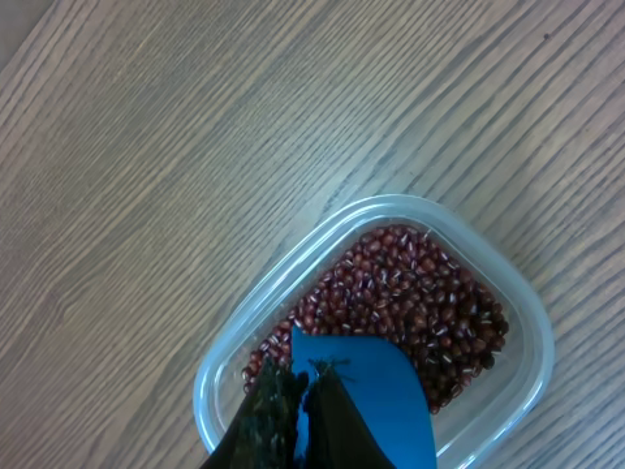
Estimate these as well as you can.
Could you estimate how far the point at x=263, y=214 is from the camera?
275 mm.

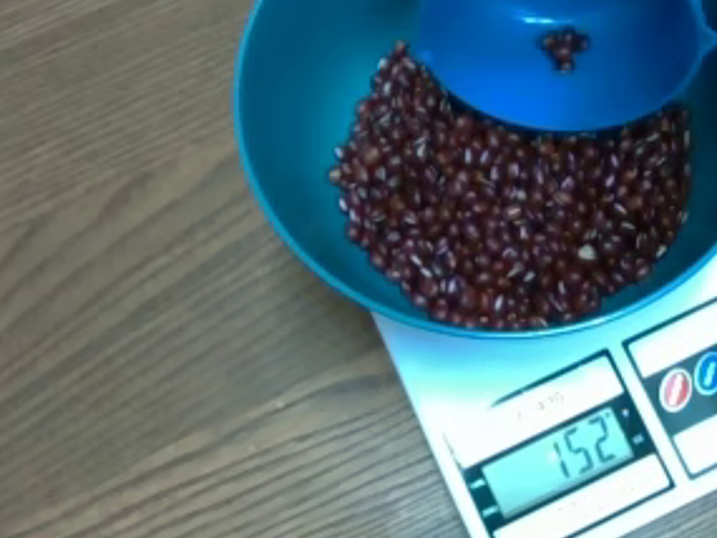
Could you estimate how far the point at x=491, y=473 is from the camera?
288 mm.

